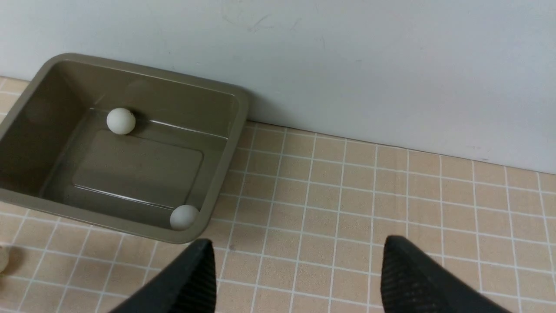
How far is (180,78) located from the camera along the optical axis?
553 mm

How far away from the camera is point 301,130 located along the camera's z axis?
62.2 cm

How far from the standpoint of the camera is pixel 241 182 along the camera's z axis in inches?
22.75

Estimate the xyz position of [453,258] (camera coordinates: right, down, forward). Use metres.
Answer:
(0.222, 0.126, 0.526)

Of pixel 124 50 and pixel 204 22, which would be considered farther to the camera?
pixel 124 50

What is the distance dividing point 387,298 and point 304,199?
0.452m

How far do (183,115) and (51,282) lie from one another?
284mm

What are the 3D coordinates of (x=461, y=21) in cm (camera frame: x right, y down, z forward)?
(17.6, -14.3, 39.7)

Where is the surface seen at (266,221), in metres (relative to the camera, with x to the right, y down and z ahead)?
(-0.028, 0.081, 0.550)

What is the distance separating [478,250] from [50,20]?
0.650 m

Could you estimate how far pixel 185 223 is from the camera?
508 millimetres

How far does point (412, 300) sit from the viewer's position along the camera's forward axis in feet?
0.309

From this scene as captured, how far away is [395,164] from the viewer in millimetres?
593

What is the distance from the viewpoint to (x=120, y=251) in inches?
20.81

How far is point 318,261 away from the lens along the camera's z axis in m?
0.523

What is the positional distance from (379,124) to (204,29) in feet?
0.897

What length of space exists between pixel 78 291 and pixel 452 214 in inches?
20.00

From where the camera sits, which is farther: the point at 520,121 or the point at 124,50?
the point at 124,50

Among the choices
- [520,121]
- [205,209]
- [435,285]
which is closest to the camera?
[435,285]

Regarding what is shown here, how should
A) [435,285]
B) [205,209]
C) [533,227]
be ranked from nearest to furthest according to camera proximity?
1. [435,285]
2. [205,209]
3. [533,227]

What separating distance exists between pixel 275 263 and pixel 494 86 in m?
0.347

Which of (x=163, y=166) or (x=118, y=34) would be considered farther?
(x=163, y=166)

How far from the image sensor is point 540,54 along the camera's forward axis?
0.412 metres
